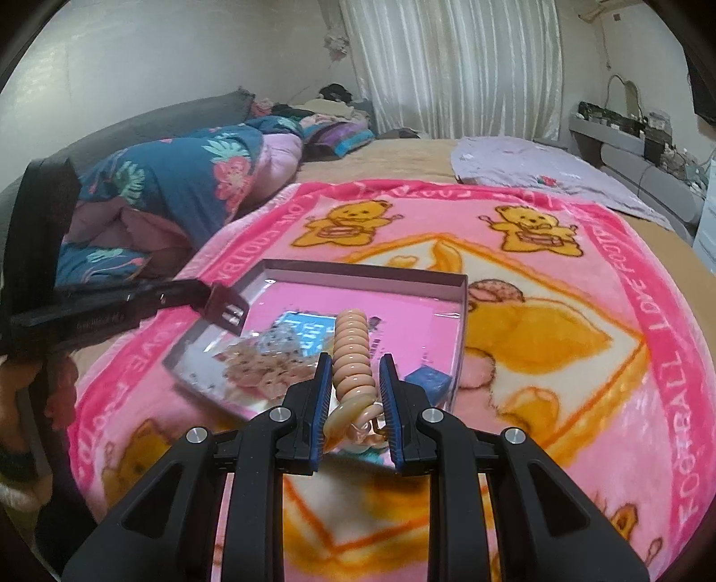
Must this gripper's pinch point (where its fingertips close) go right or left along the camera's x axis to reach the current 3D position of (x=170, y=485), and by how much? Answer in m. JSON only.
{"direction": "left", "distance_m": 0.047}

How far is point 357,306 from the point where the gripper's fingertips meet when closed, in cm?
21.5

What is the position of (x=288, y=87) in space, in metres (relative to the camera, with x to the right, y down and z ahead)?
(-0.682, -2.112, 2.165)

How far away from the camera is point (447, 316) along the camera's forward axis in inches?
11.95

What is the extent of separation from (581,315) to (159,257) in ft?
2.722

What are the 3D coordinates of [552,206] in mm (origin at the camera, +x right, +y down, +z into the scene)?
(466, -208, 499)

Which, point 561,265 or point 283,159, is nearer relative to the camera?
point 561,265

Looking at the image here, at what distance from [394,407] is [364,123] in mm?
2414

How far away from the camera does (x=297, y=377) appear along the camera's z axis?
24.2 cm

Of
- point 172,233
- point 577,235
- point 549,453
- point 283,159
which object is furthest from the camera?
point 283,159

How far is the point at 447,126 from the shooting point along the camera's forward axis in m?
2.134

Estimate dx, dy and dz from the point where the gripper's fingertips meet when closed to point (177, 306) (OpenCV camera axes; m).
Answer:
(-0.125, -0.028, 0.034)

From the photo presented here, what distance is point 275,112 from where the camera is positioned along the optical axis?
1710 mm

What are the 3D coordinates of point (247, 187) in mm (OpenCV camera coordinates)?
(-261, -258, 594)

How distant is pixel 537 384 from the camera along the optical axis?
0.212 meters

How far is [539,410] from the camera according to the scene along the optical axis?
0.190 metres

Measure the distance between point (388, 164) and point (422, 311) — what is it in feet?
2.723

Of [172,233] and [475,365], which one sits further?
[172,233]

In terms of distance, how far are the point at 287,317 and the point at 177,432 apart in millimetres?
199

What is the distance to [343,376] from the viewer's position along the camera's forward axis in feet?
0.391

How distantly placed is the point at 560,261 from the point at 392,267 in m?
0.283

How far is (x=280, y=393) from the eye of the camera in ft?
0.748

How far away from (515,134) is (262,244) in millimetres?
2661

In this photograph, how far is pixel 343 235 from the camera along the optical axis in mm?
507

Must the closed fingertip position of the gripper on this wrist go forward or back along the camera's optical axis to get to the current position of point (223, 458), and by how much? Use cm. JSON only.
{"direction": "back", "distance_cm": 7.0}

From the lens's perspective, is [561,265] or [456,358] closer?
[456,358]

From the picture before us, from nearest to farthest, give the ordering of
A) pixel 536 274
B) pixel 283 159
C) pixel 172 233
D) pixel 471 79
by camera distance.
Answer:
1. pixel 536 274
2. pixel 172 233
3. pixel 283 159
4. pixel 471 79
